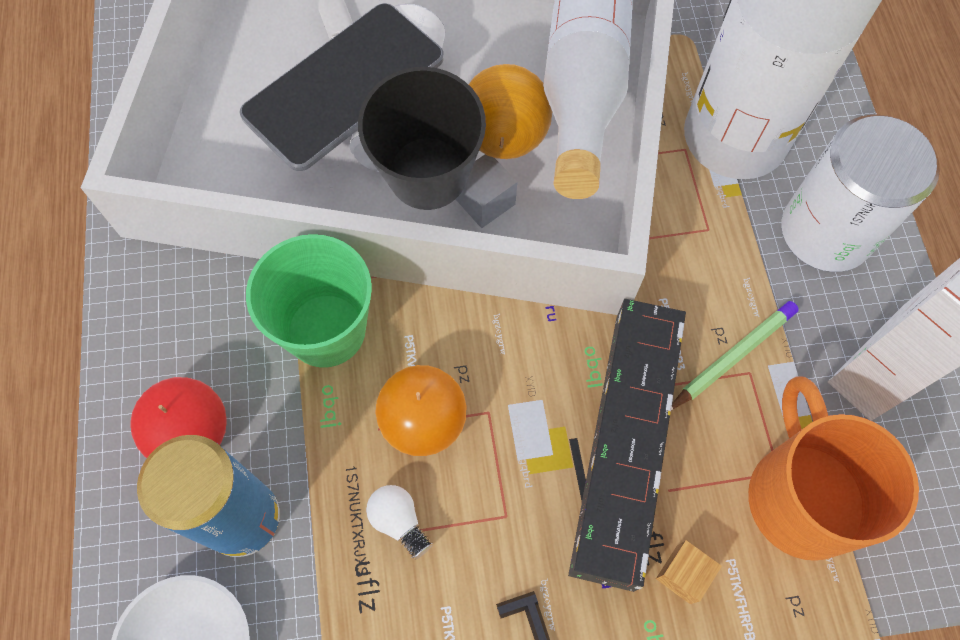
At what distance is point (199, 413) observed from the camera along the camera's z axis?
1.885 ft

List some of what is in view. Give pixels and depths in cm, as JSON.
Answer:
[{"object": "bottle", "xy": [585, 85], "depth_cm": 58.6}, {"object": "pencil", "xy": [736, 354], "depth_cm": 63.5}]

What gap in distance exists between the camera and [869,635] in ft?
1.878

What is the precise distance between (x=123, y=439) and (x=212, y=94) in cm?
29.7

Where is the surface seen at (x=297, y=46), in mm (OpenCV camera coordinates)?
(-158, -236, 745)

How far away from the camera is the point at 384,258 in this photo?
633 mm

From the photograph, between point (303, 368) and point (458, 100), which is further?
point (303, 368)

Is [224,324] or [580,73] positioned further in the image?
[224,324]

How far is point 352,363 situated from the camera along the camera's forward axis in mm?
641

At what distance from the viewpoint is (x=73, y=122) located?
4.749 ft

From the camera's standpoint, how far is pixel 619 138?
0.713 m

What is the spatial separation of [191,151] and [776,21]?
45.5cm

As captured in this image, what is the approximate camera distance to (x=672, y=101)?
730mm

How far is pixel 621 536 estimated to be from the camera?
1.831 ft

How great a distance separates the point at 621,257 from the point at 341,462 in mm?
244

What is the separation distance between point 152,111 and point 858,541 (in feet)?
1.920

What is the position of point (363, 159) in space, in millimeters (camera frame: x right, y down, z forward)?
(-92, -126, 679)

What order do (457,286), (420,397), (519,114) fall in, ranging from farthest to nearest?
(457,286)
(519,114)
(420,397)
